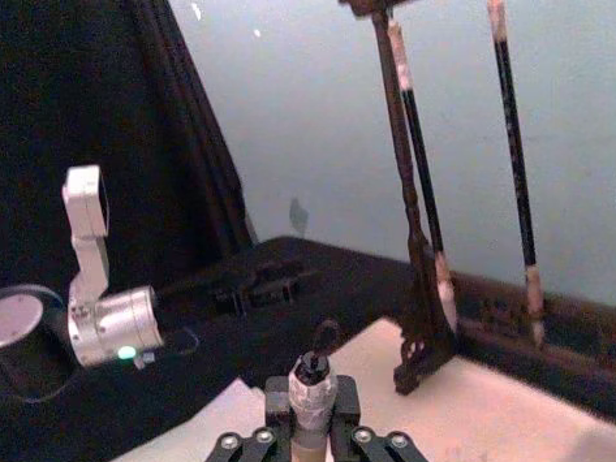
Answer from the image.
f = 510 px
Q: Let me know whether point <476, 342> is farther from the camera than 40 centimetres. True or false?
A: True
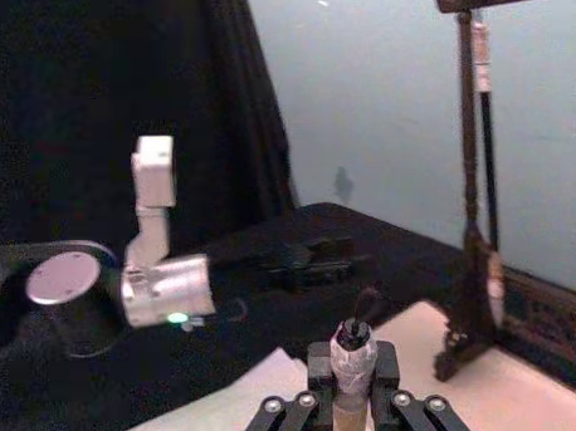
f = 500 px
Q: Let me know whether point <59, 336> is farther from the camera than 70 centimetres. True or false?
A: False
